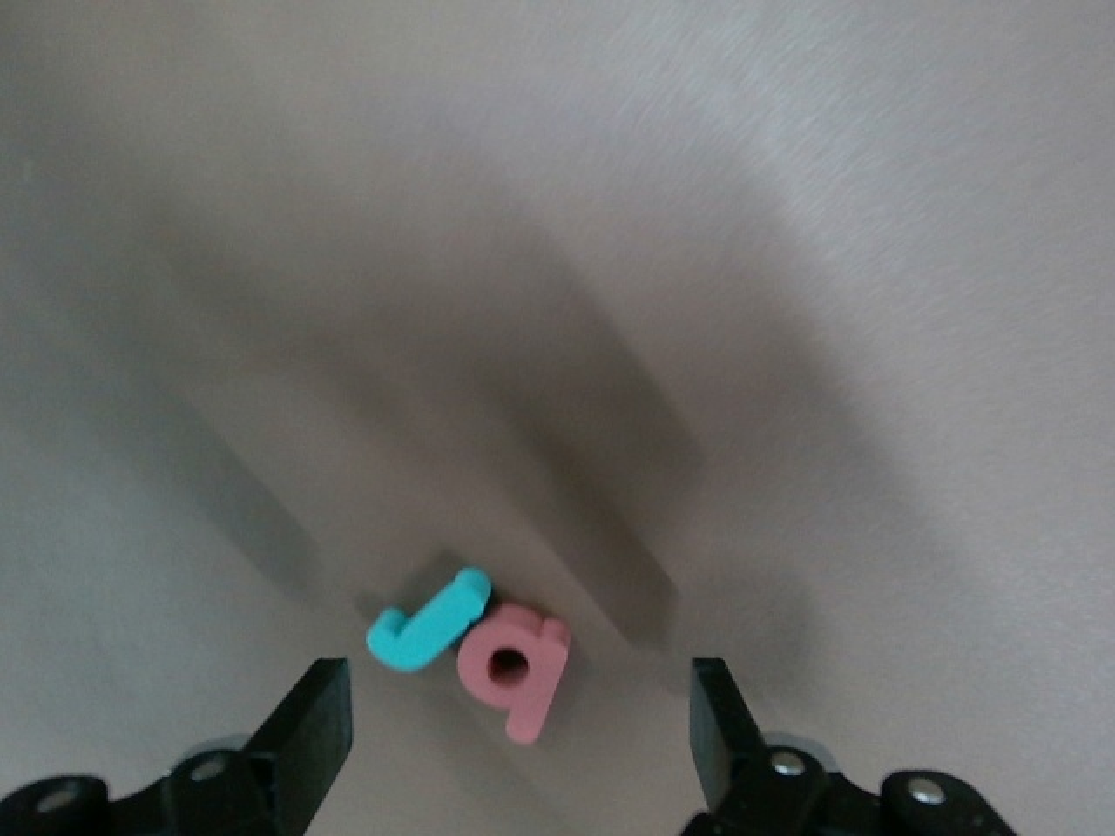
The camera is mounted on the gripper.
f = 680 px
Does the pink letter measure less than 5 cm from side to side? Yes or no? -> yes
